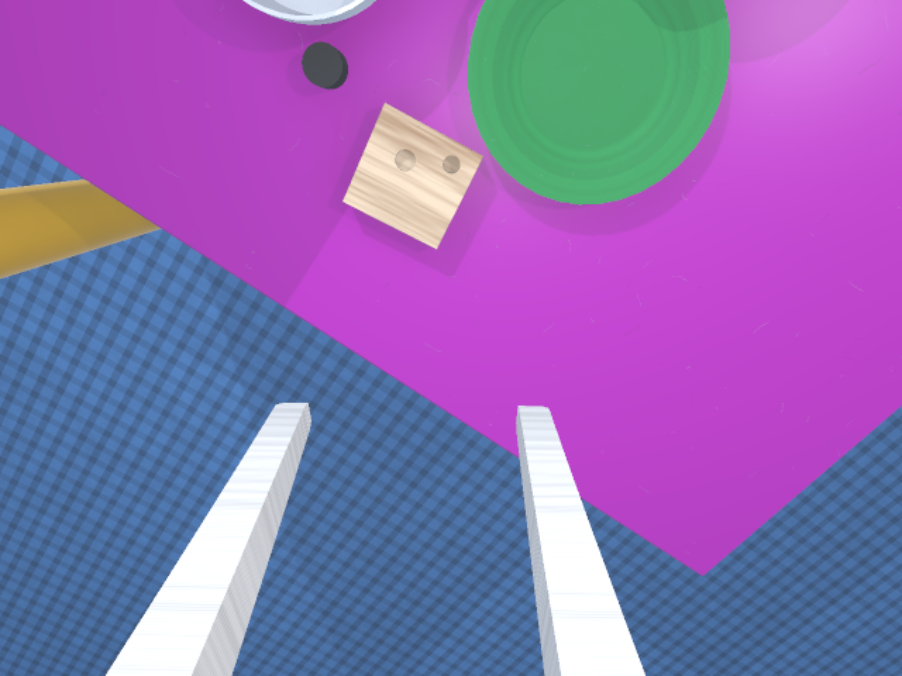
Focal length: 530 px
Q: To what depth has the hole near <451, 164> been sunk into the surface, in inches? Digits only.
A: 0.4
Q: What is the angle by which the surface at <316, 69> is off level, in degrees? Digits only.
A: 0
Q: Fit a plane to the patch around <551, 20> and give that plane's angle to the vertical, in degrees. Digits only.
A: 88
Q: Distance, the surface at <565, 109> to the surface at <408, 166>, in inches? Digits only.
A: 5.0
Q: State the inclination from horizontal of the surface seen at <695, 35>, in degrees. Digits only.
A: 23
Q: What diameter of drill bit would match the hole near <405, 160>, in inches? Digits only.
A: 0.6
